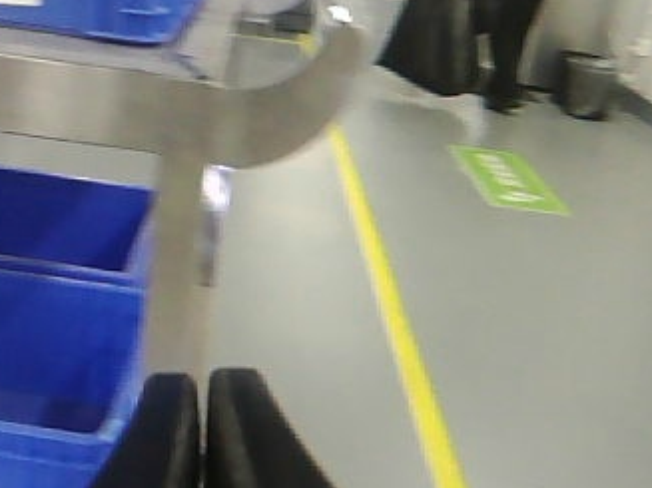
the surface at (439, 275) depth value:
112.8in
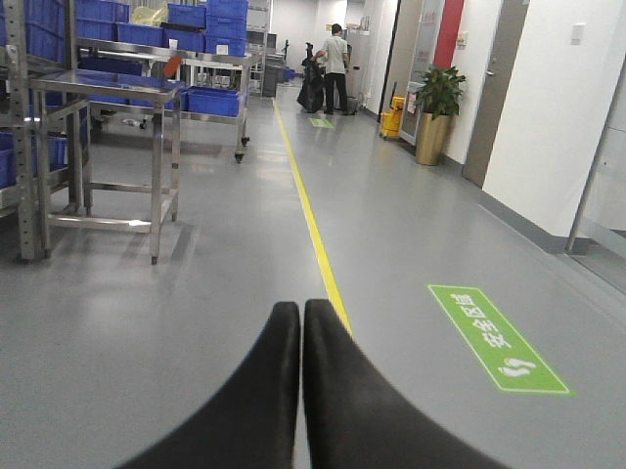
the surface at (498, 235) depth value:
126.7in
